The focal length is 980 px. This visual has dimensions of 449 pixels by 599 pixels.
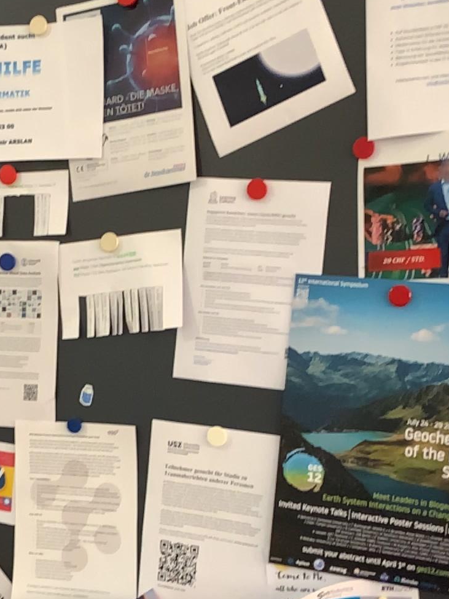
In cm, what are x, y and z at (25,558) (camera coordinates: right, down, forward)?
(-32, 41, 153)

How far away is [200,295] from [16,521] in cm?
47

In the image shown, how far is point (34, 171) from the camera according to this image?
1532 millimetres

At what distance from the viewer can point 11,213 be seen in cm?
154

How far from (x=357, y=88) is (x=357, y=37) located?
2.8 inches

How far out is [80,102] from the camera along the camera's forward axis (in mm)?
1511

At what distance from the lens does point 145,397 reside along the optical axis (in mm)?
1465

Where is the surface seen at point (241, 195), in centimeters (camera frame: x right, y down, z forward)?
(2, -15, 142)

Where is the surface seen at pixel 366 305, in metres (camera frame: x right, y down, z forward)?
(0.20, 0.01, 1.37)

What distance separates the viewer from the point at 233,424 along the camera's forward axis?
1.43 metres

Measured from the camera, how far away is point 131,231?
1480mm

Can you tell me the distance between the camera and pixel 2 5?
5.13 feet

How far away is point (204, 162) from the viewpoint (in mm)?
1441

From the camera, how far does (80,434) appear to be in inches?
59.1
